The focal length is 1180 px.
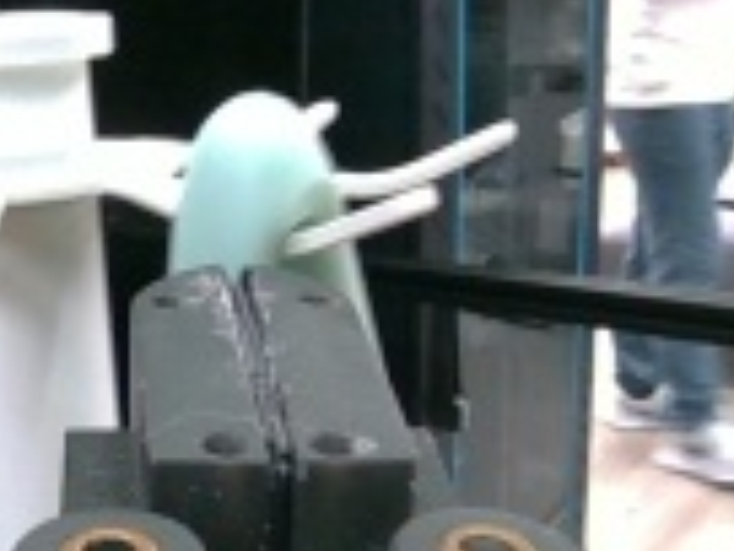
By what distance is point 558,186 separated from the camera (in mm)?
1906

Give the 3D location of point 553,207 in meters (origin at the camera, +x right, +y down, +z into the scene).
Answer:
(0.276, -0.101, 1.890)

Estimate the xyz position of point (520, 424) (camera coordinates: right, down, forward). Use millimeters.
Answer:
(233, 236, 1905)

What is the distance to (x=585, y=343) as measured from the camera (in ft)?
6.964

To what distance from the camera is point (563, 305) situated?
115.5 centimetres

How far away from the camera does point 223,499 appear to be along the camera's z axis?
8.1 cm

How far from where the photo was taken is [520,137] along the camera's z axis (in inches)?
69.15

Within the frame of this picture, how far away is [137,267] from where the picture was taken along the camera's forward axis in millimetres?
1422

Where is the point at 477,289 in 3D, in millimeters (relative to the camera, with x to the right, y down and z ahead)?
(104, 15, 1200)

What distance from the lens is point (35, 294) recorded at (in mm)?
133

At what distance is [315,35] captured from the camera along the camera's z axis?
148.6cm

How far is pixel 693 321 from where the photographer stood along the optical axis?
1.091 metres
